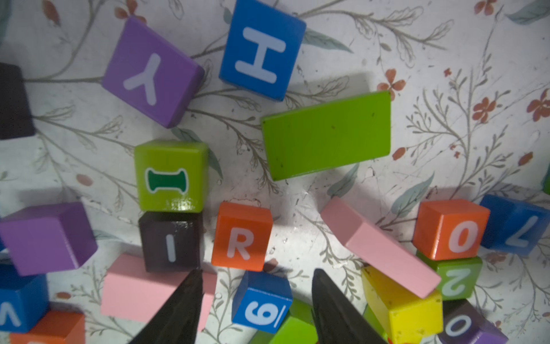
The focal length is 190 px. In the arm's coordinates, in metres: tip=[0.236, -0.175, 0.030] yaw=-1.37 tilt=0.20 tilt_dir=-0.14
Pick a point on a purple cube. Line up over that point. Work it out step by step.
Purple cube: pixel (153, 76)
Where the gripper would land: (260, 260)
Offset right in the image ≈ -0.044 m
Offset up in the image ≈ 0.088 m
Image right, in the arm's axes = (cos(yaw), sin(yaw)) = (cos(-1.37), sin(-1.37)) = (0.199, -0.980)
Image up, in the arm's axes = (-sin(yaw), cos(yaw)) = (0.980, 0.199)
Move = offset right · image right + offset up · image up = -0.044 · (0.199, -0.980) + 0.088 · (0.980, 0.199) = (0.077, 0.061) m
Goal = tip + move = (0.236, -0.175) + (0.077, 0.061) = (0.313, -0.114) m
Distance to move = √(0.077² + 0.061²) = 0.098 m
Lined up before moving (within 0.02 m)? 0.098 ≥ 0.02, so no
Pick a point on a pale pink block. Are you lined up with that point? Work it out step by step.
Pale pink block: pixel (358, 233)
Where the gripper would land: (260, 260)
Offset right in the image ≈ 0.046 m
Offset up in the image ≈ 0.021 m
Image right, in the arm's axes = (cos(yaw), sin(yaw)) = (cos(-1.37), sin(-1.37)) = (0.199, -0.980)
Image up, in the arm's axes = (-sin(yaw), cos(yaw)) = (0.980, 0.199)
Move = offset right · image right + offset up · image up = 0.046 · (0.199, -0.980) + 0.021 · (0.980, 0.199) = (0.030, -0.041) m
Goal = tip + move = (0.236, -0.175) + (0.030, -0.041) = (0.266, -0.216) m
Distance to move = √(0.030² + (-0.041)²) = 0.051 m
Lined up (within 0.02 m)? 0.051 ≥ 0.02, so no
